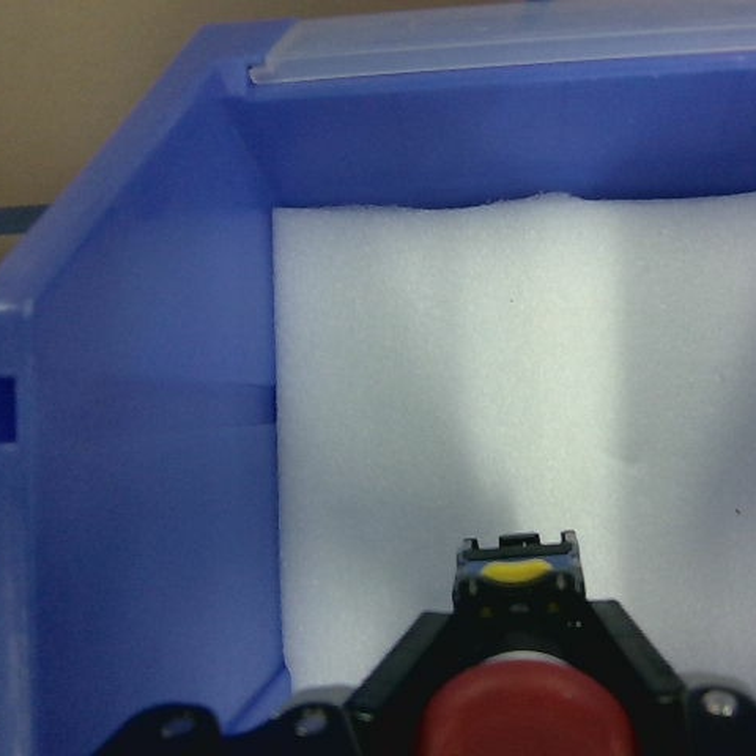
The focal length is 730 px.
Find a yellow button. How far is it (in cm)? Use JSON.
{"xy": [512, 574], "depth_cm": 14.8}
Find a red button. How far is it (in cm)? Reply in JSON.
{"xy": [518, 707], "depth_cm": 11.0}
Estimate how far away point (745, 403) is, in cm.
20.8
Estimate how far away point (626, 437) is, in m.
0.210
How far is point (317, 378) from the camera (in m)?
0.216
